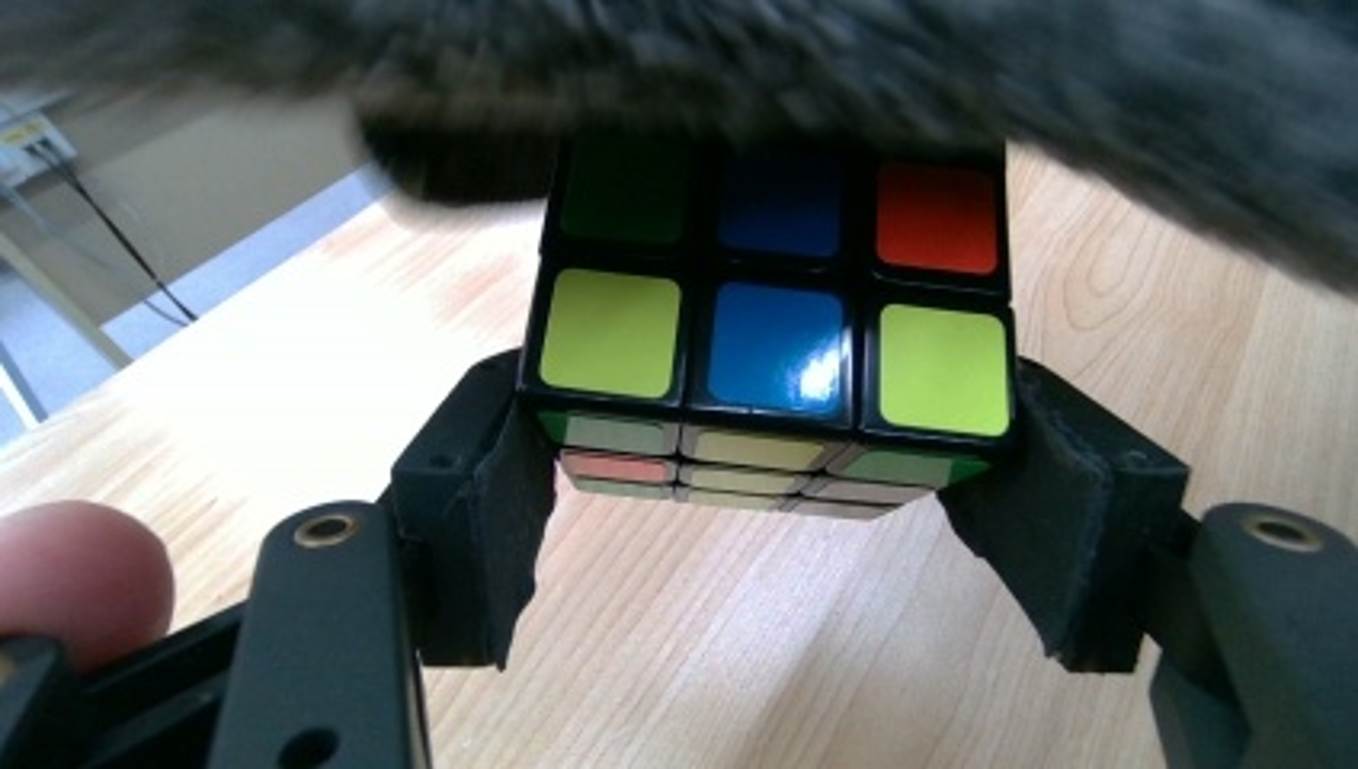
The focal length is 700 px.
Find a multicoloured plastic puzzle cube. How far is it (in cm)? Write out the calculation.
Pixel: (776, 322)
Edges: (529, 319), (1012, 336)
Size in the image = √((1012 − 529)² + (336 − 319)²) = 483 px
Physical size ≈ 5.9 cm
Depth = focal length × physical size ÷ size in the image = 700 × 5.9 ÷ 483 = 8.6 cm
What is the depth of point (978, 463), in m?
0.084
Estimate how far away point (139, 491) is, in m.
0.322
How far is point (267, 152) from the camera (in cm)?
143.3
